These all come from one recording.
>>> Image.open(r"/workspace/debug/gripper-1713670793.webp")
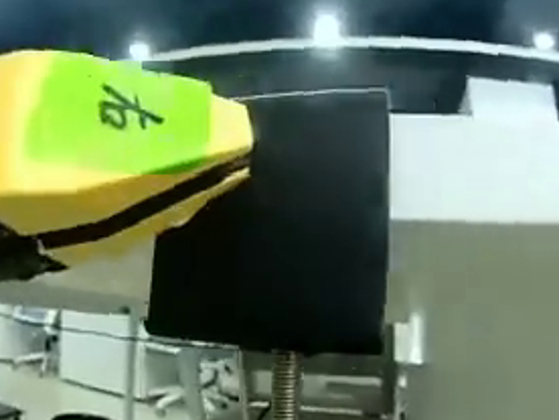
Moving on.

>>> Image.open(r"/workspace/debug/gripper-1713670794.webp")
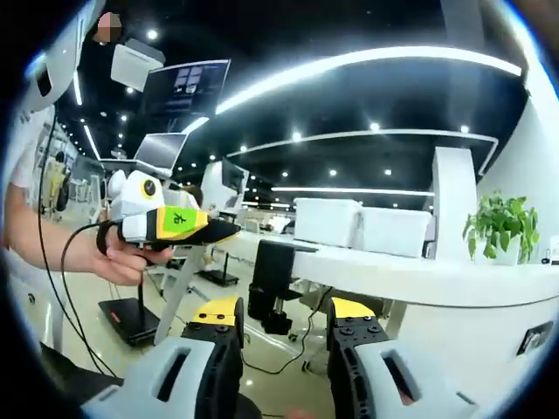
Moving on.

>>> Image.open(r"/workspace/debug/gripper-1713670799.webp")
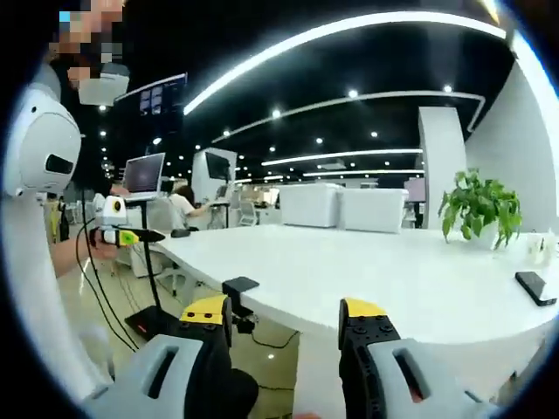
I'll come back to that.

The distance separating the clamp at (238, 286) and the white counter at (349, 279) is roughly 21.3 cm.
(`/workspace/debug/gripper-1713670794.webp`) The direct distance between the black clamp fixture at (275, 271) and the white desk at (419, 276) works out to 13.4 cm.
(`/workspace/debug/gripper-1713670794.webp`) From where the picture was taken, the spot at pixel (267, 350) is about 88.6 cm away.
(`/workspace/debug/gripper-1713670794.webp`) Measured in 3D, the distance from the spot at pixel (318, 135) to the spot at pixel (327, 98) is 92.1 cm.
